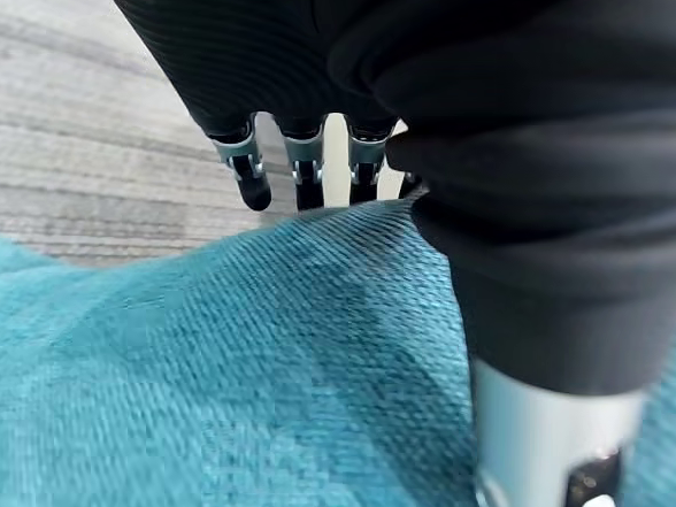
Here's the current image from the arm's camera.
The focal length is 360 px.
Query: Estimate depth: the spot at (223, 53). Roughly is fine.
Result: 9cm
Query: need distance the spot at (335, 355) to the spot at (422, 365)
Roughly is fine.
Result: 2cm
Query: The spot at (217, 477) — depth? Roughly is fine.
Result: 7cm
